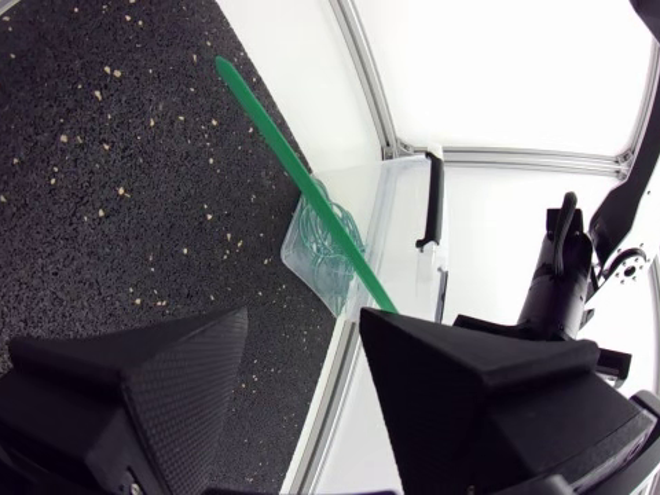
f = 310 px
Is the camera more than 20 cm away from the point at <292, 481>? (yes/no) Yes
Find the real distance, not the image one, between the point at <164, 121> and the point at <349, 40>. Around 52.0 cm
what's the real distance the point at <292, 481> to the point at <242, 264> Around 46.4 cm
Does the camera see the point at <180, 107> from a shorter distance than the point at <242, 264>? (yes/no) Yes
